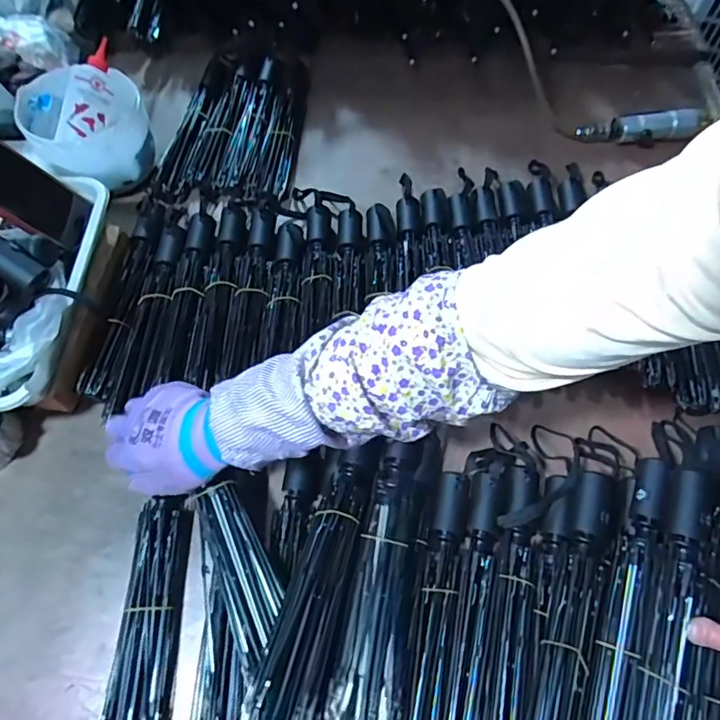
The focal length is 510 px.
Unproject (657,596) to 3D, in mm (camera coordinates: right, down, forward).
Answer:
(240, 190, 398)

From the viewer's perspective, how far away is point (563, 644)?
1.315 feet

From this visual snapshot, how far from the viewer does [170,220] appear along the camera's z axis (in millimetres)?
670

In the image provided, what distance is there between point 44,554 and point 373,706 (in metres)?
0.355

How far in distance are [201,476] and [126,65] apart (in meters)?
0.818

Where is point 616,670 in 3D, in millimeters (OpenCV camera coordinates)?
(210, 254, 405)

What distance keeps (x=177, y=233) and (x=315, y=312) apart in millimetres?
217

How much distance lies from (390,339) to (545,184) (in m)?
0.491

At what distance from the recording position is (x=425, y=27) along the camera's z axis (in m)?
0.821

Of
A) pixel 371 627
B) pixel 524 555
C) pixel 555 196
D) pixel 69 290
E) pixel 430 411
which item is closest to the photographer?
pixel 430 411

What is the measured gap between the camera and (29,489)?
54.6 centimetres

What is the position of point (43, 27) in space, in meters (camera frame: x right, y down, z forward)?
(-0.495, -0.522, 0.817)

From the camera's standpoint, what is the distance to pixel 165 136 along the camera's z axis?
0.780 metres

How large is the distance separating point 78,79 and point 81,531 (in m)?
0.547

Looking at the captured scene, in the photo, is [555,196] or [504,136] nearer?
[555,196]

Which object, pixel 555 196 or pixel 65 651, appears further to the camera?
pixel 555 196

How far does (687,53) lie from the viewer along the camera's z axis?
86.4 cm

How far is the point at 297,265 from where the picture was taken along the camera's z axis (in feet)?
2.100

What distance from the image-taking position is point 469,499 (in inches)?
20.10

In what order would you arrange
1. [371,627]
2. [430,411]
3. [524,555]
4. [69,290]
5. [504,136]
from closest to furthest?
[430,411] → [371,627] → [524,555] → [69,290] → [504,136]

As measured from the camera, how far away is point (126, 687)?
0.437m

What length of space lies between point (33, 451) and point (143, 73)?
662 millimetres

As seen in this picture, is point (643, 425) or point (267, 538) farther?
point (643, 425)
